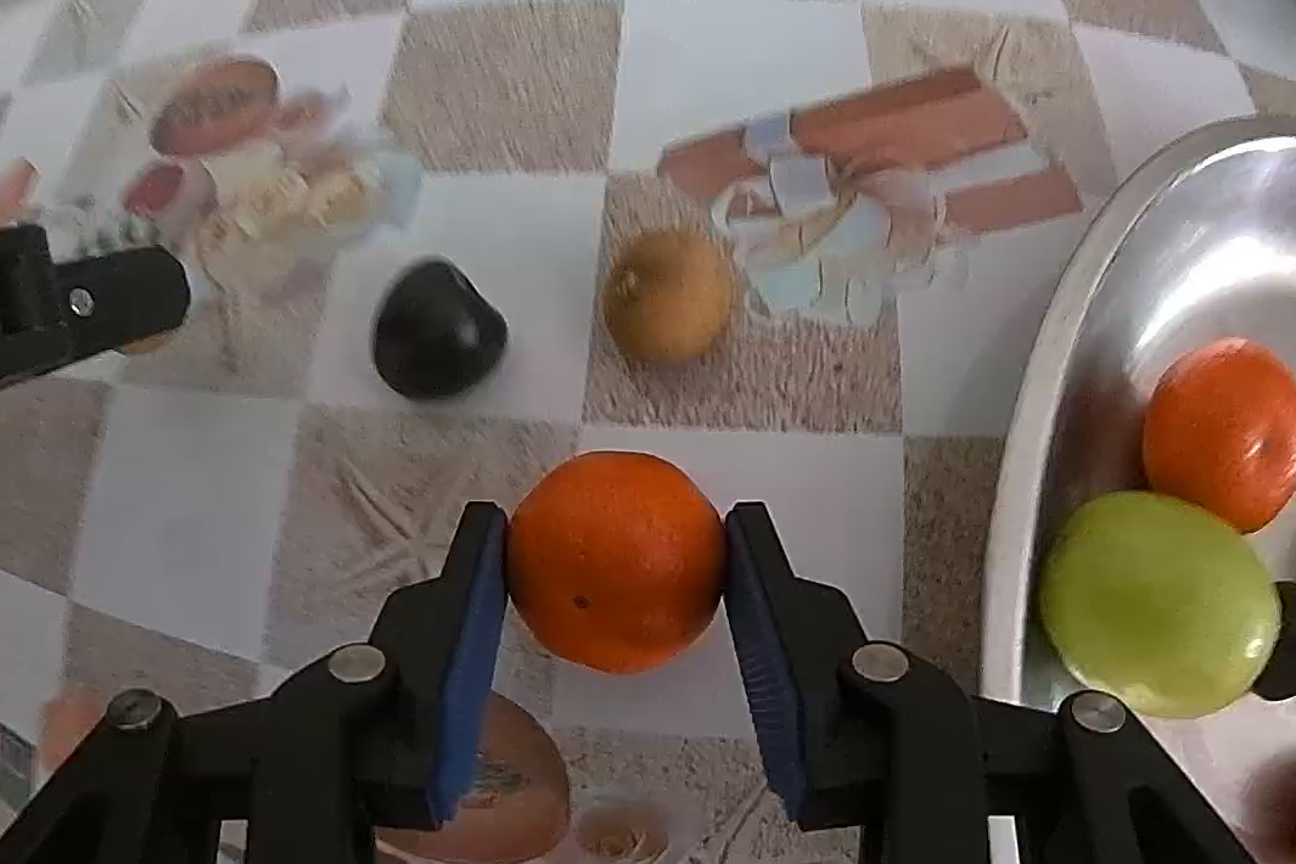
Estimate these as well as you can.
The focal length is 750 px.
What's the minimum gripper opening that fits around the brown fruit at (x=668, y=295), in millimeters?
24
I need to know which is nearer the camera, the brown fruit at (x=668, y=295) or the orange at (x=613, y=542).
orange
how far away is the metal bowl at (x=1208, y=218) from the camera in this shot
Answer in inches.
5.0
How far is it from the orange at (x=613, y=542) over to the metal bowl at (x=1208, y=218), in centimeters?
14.9
